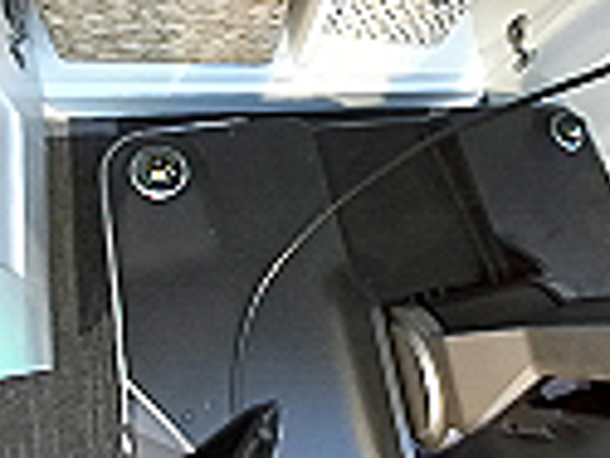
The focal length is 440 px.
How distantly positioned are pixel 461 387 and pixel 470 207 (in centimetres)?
28.5

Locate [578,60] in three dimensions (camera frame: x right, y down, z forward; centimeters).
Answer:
(42.7, -26.4, 66.3)

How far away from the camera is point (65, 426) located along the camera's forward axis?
0.62 meters

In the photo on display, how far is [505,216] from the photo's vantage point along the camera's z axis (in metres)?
0.53

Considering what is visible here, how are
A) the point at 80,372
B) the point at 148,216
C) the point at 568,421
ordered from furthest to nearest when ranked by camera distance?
1. the point at 80,372
2. the point at 148,216
3. the point at 568,421

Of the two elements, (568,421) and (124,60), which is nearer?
(568,421)

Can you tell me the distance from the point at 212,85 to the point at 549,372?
620 millimetres

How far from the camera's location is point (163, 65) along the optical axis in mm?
678

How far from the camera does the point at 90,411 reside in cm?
62.7

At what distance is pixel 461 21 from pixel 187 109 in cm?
54.9

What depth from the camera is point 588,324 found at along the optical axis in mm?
231

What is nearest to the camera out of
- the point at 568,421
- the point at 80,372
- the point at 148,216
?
the point at 568,421

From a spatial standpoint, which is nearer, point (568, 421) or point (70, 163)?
point (568, 421)

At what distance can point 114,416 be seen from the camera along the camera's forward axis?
631 millimetres

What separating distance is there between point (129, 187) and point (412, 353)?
0.31m

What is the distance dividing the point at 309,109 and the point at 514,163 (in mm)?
382

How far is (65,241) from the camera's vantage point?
673mm

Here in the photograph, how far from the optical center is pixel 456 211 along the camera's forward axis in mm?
551

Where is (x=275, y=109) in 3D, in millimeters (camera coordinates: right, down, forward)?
(-50, -210, 781)

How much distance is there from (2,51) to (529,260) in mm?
643

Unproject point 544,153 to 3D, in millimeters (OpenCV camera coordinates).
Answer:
(328, -104, 582)

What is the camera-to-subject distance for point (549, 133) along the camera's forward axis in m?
0.60

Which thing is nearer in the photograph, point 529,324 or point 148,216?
point 529,324
